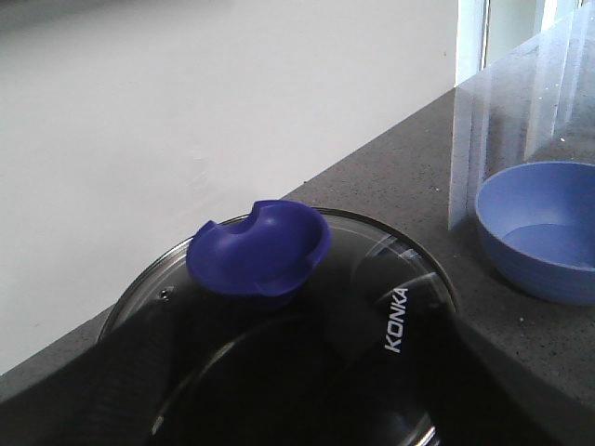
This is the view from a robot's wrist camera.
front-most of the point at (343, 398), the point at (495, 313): the point at (343, 398)
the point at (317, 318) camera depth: 20.7 cm
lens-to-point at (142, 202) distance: 44.6 cm
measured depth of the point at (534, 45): 88.3 cm
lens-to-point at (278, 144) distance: 54.5 cm
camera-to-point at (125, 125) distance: 40.8 cm
